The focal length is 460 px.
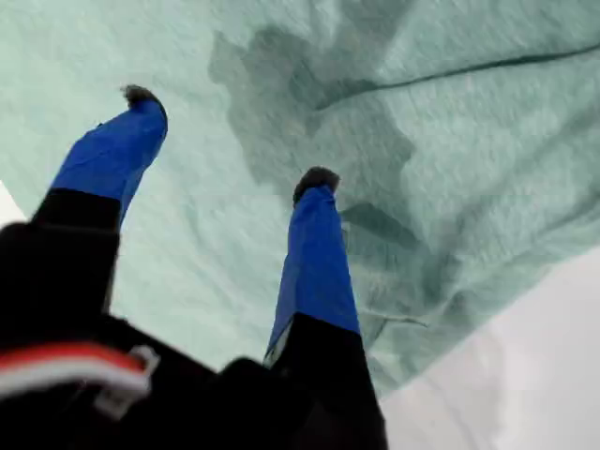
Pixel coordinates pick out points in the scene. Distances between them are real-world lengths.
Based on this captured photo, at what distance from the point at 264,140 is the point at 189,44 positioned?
6.6 centimetres

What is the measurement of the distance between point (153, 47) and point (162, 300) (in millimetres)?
185

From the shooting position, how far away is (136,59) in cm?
27.4

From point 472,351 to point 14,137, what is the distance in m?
0.345

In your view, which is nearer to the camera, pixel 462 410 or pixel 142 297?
pixel 462 410

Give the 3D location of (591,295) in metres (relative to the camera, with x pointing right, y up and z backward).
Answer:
(0.145, -0.035, -0.230)

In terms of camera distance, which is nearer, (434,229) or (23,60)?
(434,229)

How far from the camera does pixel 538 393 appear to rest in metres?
0.261

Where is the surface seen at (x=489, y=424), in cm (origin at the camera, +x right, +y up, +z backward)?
(11.7, -12.1, -28.2)

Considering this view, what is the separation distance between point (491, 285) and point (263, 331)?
0.156 m

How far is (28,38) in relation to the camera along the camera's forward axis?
29.6 cm

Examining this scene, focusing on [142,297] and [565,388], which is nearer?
[565,388]

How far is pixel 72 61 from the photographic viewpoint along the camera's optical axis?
29.2cm

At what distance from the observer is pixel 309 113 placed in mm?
242

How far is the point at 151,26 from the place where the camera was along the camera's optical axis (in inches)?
10.25

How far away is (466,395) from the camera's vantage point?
281mm

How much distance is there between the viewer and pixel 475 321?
25.7cm

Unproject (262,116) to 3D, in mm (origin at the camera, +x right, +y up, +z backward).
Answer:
(-19, 60, -254)

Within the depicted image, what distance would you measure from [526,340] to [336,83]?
0.563 ft

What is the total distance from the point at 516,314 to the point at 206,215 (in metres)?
0.193

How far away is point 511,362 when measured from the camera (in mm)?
261
